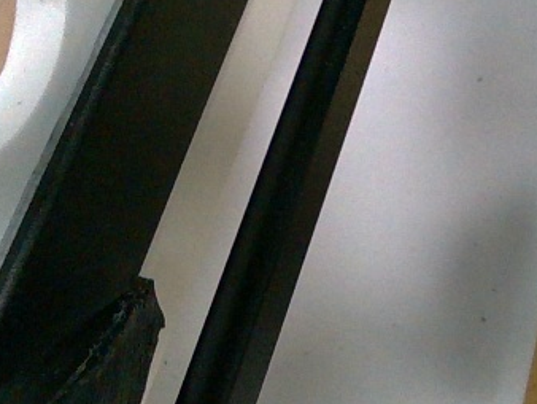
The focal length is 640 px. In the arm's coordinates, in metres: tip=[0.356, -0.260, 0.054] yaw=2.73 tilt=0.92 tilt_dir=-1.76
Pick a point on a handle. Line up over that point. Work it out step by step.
Handle: at (291, 185)
Going straight down, the gripper lands at: (471, 357)
Offset right in the image ≈ -0.016 m
Offset up in the image ≈ 0.016 m
Image right, in the arm's axes = (cos(yaw), sin(yaw)) = (cos(2.73), sin(2.73)) = (-0.916, 0.400)
Image up, in the arm's axes = (-sin(yaw), cos(yaw)) = (-0.400, -0.916)
Move = offset right * image right + offset up * image up = -0.016 * (-0.916, 0.400) + 0.016 * (-0.400, -0.916) = (0.008, -0.021) m
Goal = tip + move = (0.356, -0.260) + (0.008, -0.021) = (0.364, -0.281) m
Length of the move = sqrt(0.008^2 + (-0.021)^2) = 0.022 m
Lined up before the move (within 0.02 m)? 0.022 >= 0.02, so no
